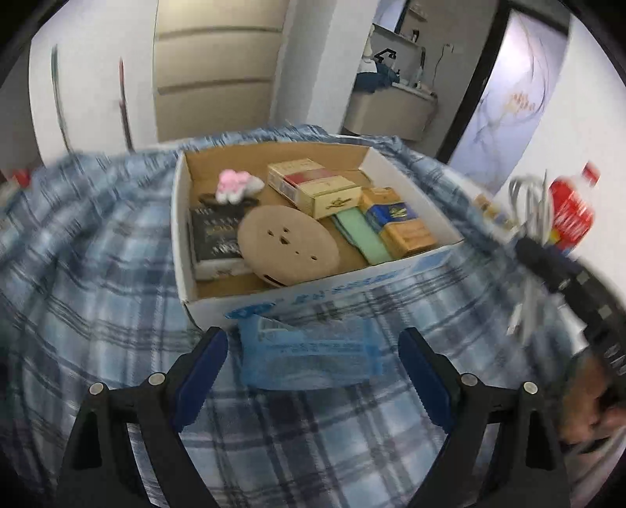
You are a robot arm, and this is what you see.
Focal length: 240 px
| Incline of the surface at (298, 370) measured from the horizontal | 48 degrees |
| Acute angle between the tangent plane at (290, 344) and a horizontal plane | 18 degrees |
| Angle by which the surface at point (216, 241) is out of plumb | 88 degrees |
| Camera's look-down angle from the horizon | 47 degrees |
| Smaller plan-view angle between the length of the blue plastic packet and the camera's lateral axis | 5 degrees |
